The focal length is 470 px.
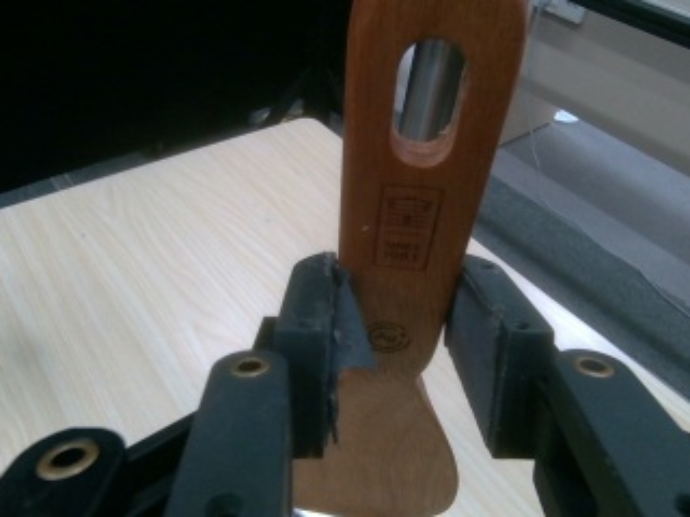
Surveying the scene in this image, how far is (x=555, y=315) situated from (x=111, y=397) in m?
0.473

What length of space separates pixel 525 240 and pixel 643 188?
30.69 inches

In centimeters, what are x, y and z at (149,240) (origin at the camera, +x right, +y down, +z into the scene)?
(-22.7, -2.1, 54.6)

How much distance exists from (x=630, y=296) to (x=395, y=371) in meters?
1.790

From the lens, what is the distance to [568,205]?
1917mm

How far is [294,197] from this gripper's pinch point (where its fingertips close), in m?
0.532

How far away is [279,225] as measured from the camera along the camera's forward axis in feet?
1.937

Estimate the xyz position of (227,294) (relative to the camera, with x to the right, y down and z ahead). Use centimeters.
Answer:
(-12.7, 3.8, 50.7)

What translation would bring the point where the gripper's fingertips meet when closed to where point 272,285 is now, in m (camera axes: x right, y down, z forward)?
(-0.090, 0.024, 0.410)

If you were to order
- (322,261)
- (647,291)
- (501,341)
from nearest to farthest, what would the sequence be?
(501,341)
(322,261)
(647,291)

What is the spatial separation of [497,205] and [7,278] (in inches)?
66.66

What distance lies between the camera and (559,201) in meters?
1.926

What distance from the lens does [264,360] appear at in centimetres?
7.1

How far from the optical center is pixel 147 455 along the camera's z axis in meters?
0.063

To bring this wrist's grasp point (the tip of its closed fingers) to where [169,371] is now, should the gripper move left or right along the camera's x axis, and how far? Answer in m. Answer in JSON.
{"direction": "left", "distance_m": 0.174}

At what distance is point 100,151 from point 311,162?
2.227ft

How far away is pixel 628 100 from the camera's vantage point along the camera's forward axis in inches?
60.23

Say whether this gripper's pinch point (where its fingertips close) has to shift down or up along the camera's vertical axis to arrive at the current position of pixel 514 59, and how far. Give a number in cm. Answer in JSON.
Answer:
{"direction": "up", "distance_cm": 3.6}

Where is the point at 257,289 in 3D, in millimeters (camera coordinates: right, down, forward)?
(-96, 34, 515)

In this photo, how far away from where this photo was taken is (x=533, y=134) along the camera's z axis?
227.7 cm

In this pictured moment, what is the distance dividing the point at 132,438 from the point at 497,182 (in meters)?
1.836

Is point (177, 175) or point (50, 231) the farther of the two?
point (177, 175)

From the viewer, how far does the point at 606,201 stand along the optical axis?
1966 millimetres

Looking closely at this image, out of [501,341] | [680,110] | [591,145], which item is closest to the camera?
[501,341]

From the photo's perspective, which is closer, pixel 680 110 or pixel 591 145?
pixel 680 110

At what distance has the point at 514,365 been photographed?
0.244ft

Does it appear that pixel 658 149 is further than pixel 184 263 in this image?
Yes
